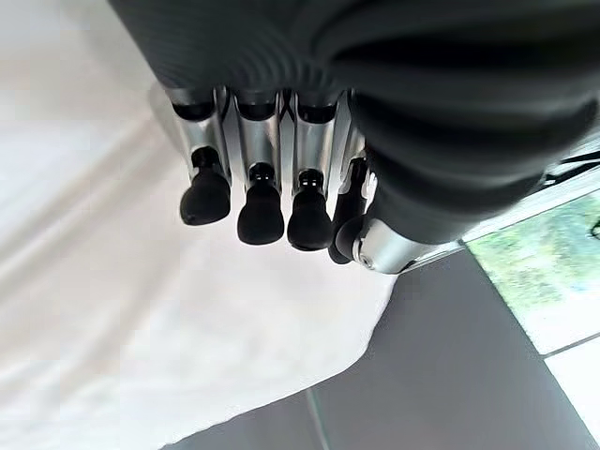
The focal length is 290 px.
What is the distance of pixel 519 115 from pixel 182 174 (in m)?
0.145

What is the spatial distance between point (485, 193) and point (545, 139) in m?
0.016

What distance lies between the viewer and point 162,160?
0.481 feet

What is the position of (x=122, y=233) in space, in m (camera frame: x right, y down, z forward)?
(-0.104, -0.004, 0.166)

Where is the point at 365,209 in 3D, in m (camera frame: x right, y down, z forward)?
(0.026, -0.014, 0.128)

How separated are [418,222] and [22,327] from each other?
9.30 inches

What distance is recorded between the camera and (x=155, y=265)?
18.8cm

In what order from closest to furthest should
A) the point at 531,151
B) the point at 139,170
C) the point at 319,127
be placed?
1. the point at 531,151
2. the point at 319,127
3. the point at 139,170

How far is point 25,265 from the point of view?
0.508 ft

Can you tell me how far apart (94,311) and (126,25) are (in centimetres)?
18.5

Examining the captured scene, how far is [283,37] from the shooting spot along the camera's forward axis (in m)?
0.064

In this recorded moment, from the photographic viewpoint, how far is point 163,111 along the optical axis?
133mm

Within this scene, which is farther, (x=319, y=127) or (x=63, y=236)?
(x=63, y=236)

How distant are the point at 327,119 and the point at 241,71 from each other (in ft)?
0.116

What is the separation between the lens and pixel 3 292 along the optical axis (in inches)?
6.28

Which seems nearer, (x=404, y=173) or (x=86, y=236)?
(x=404, y=173)

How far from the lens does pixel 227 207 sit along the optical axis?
114mm

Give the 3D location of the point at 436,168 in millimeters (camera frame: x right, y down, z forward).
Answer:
(30, -17, 68)

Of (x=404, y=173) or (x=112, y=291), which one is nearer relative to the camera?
(x=404, y=173)

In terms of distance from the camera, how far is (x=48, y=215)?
142 mm

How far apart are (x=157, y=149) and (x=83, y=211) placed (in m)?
0.050

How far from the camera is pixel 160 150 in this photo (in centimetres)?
14.3

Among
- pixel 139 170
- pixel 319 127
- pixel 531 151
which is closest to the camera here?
pixel 531 151
